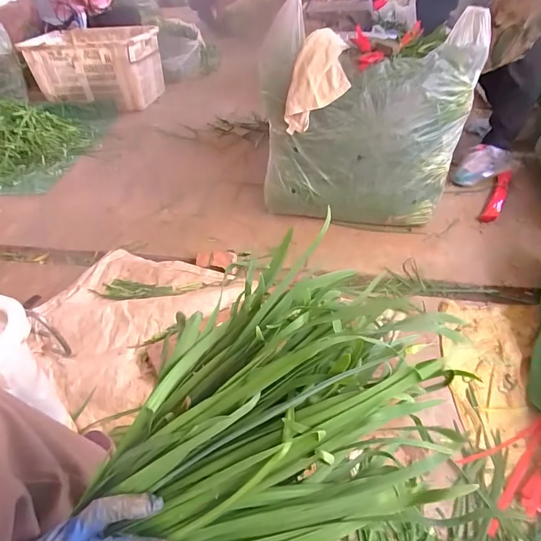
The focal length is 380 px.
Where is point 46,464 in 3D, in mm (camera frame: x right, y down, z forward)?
(-269, 234, 463)

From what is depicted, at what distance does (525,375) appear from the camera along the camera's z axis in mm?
883

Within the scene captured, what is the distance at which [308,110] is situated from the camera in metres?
1.16

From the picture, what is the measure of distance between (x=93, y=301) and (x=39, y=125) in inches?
58.87

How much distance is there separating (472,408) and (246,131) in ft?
5.71

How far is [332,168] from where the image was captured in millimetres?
1248

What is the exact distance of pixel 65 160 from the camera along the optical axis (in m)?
1.94

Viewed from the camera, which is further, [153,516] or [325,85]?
[325,85]

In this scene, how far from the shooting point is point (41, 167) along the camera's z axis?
1.87m

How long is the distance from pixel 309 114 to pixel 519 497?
1057mm

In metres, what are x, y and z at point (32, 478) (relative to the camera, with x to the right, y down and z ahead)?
(-0.280, 0.244, 0.453)

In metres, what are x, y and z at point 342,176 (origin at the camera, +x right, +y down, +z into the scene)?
(0.235, -0.307, 1.255)

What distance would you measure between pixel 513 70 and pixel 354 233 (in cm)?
102.1

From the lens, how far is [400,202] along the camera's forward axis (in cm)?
125.9

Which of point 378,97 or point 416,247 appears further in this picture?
point 416,247

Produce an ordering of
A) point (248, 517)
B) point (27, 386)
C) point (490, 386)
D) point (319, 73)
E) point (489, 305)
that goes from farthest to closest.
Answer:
point (319, 73), point (489, 305), point (490, 386), point (27, 386), point (248, 517)

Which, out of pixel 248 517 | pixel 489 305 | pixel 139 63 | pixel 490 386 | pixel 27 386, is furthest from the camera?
pixel 139 63

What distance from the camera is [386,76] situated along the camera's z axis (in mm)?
1087

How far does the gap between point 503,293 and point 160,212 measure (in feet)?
3.83

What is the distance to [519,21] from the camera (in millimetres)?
1383

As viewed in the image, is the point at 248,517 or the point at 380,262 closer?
the point at 248,517

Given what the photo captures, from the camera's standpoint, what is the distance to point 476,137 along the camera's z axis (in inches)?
76.16

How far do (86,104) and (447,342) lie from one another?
254.1 centimetres
